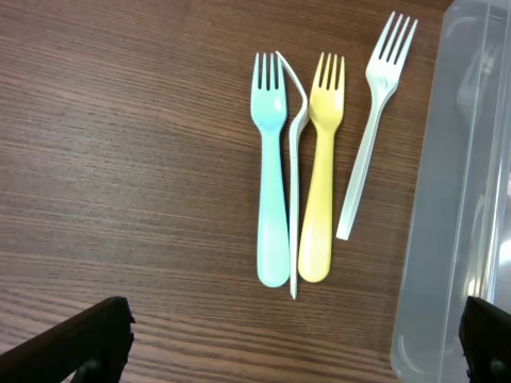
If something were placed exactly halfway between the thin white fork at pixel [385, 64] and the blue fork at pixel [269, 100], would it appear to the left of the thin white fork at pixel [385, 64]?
yes
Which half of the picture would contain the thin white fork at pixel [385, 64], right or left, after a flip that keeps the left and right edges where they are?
right
